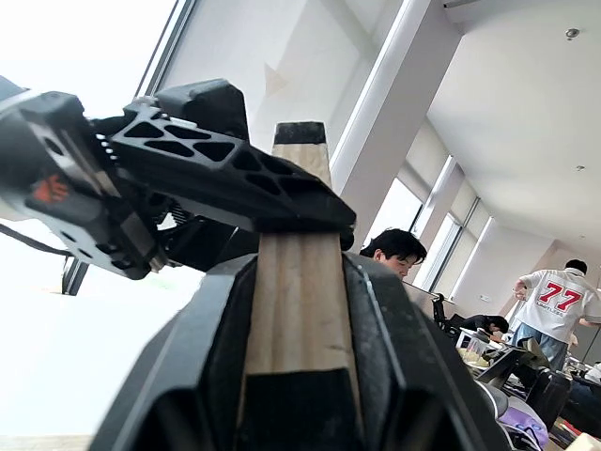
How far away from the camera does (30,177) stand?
0.437ft

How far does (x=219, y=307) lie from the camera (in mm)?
67

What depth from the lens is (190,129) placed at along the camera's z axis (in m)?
0.111

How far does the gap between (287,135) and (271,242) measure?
0.075 m

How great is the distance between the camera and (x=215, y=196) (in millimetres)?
100

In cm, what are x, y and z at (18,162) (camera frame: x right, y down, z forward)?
(-13.0, -3.7, 13.0)

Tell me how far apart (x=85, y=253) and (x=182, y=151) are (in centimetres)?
8.4

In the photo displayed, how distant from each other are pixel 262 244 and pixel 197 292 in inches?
1.29

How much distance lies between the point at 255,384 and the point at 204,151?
81 mm

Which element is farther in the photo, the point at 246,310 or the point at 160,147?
the point at 160,147

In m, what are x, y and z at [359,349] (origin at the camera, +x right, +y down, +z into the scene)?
(0.016, 0.028, 0.075)

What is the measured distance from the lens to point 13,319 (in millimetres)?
386

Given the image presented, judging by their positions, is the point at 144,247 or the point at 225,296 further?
the point at 144,247

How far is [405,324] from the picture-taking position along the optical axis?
6.3cm

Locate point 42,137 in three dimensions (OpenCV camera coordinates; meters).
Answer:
(-0.105, -0.043, 0.116)

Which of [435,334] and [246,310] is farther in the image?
[246,310]

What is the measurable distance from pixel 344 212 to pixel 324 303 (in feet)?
0.115

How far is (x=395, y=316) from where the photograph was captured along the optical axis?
6.4 centimetres

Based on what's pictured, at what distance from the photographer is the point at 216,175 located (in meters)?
0.098

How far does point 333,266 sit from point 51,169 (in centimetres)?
13.5

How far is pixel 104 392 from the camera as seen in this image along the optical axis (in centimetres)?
33.9

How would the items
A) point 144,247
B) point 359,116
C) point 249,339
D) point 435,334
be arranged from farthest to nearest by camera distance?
point 359,116
point 144,247
point 249,339
point 435,334

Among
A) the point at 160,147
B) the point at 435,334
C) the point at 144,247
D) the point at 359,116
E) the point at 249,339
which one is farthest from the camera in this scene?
the point at 359,116
